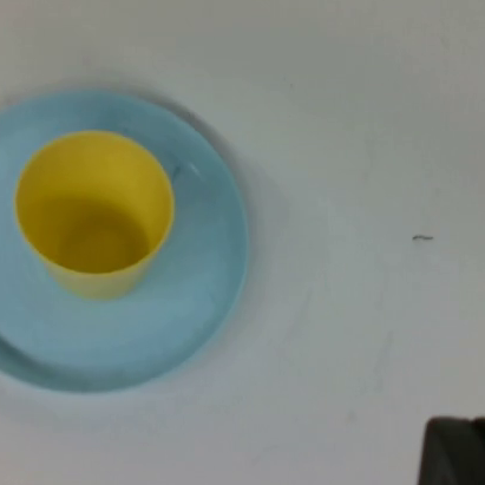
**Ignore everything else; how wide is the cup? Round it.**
9 centimeters

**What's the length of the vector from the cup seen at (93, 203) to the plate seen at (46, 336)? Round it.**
9 centimeters

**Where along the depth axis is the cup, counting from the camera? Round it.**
44 centimeters

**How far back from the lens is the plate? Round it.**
42 centimeters

